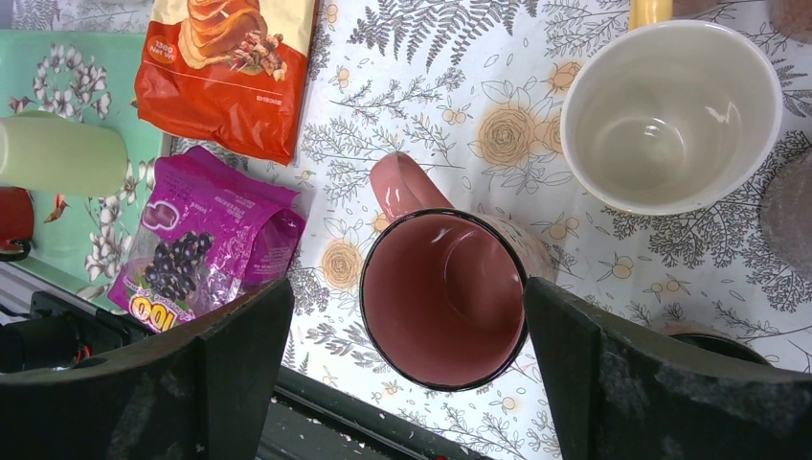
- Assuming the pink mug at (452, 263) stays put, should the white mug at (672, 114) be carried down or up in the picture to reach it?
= down
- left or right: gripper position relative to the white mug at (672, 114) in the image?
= left
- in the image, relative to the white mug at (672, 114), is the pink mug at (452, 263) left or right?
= left
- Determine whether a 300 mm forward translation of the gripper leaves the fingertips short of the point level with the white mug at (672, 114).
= no
